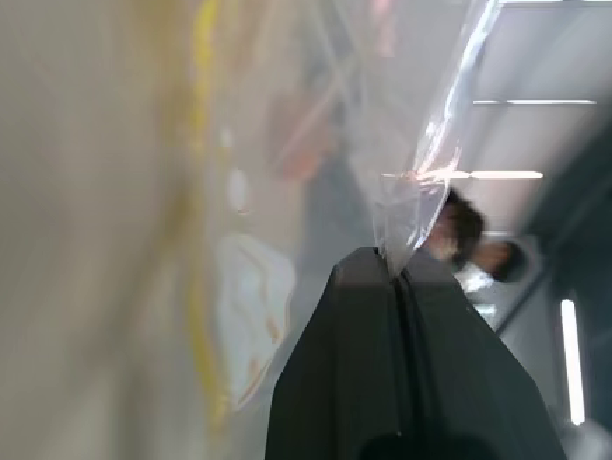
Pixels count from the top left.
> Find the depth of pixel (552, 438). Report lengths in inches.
2.4
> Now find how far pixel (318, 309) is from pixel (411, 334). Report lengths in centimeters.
1.4
